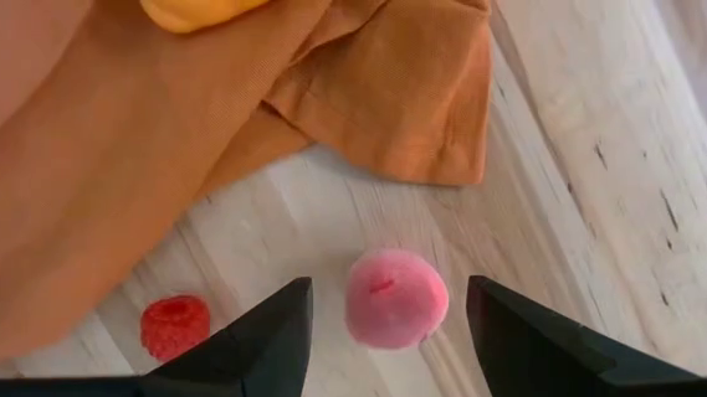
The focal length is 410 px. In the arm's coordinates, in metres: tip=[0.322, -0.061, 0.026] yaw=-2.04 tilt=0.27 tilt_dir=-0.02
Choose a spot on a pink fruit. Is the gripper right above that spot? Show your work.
Pink fruit: at (395, 299)
Going straight down, the gripper lands at: (397, 287)
Gap right in the picture: about 0.000 m
Gap up in the picture: about -0.003 m
Picture right, in the arm's axes = (cos(yaw), sin(yaw)) = (cos(-2.04), sin(-2.04)) = (-0.452, -0.892)
Picture up, in the arm's axes = (-sin(yaw), cos(yaw)) = (0.892, -0.452)
Move = gap right * picture right + gap up * picture up = 0.000 * (-0.452, -0.892) + (-0.003) * (0.892, -0.452) = (-0.003, 0.001) m
New position = tip + move = (0.322, -0.061) + (-0.003, 0.001) = (0.319, -0.060) m
Distance to move = sqrt((-0.003)^2 + 0.001^2) = 0.003 m
Lined up (within 0.02 m)? 0.003 < 0.02, so yes
